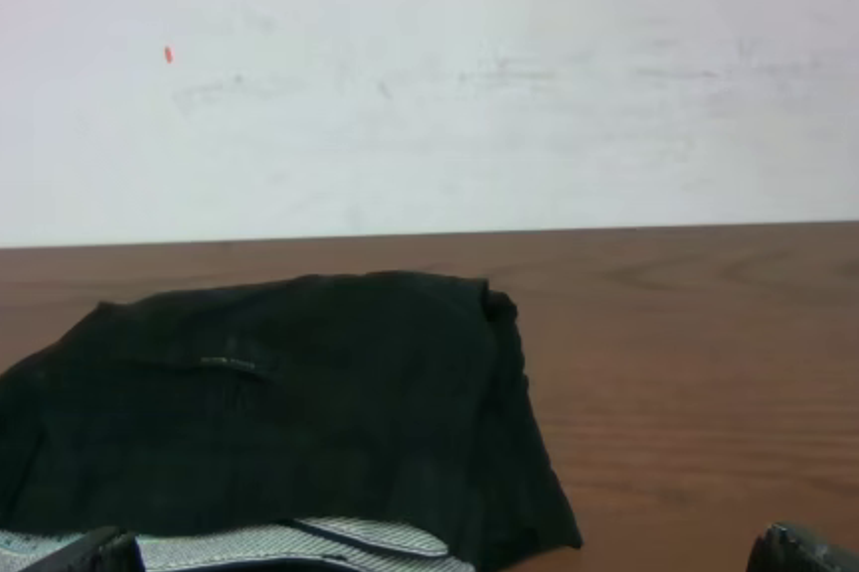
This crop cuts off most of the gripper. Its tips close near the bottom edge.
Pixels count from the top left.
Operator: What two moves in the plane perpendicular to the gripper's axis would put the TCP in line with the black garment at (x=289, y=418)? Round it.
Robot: Shift 7 cm left and 9 cm down.
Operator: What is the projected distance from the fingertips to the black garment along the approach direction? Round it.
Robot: About 18 cm along the axis.
